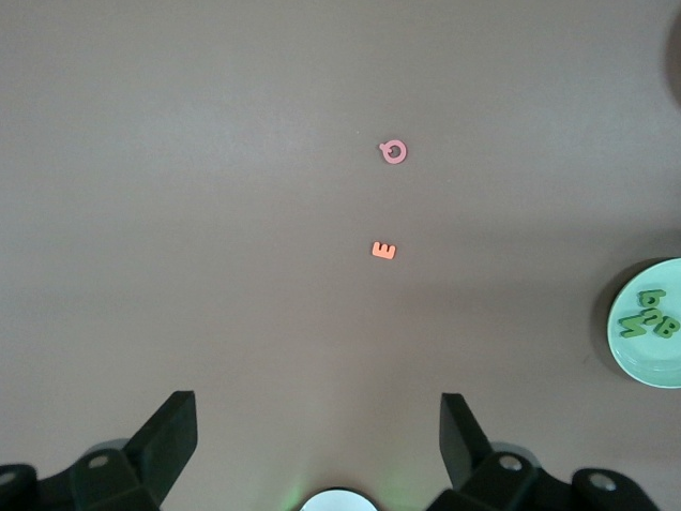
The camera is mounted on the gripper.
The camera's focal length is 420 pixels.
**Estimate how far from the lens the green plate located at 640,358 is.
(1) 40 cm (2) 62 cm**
2

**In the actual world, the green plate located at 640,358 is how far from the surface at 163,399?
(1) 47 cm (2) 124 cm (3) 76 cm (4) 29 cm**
3

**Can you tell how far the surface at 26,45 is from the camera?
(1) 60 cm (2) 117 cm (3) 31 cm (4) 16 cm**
1

